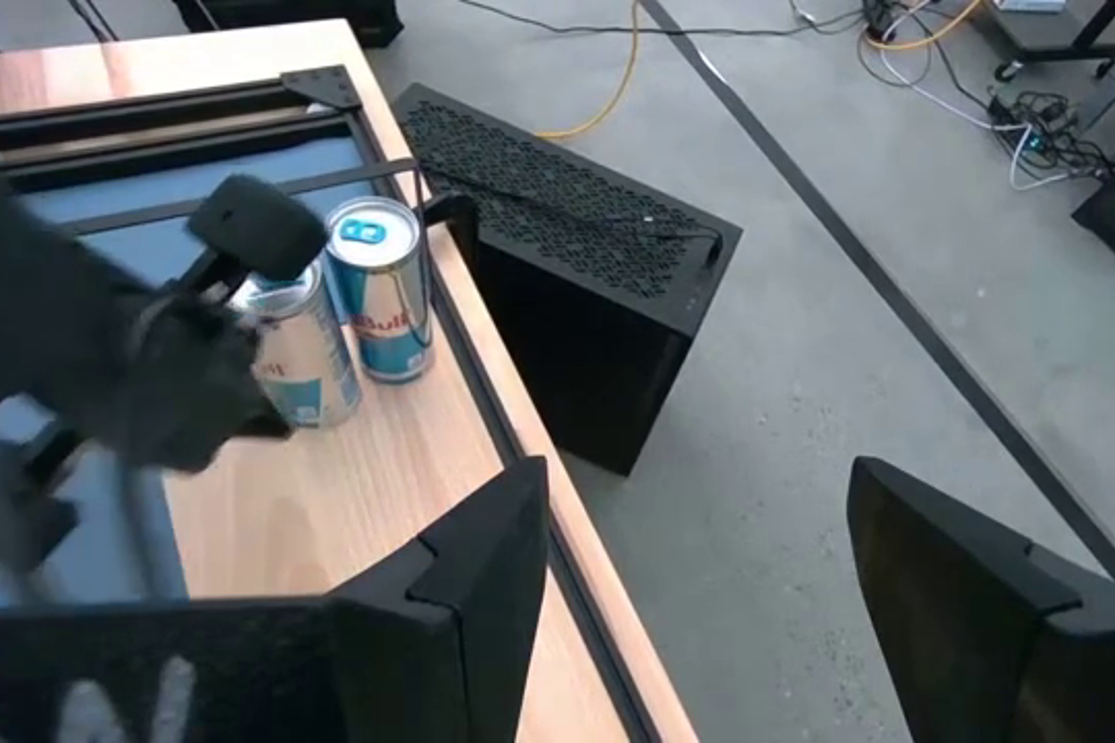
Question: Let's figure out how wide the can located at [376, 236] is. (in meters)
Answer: About 0.052m, judging by the image.

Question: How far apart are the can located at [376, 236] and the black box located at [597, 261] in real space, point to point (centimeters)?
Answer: Roughly 62.0cm.

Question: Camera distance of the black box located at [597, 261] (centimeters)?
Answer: Close to 98.5cm.

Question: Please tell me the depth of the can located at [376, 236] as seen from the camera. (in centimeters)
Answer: Roughly 37.7cm.

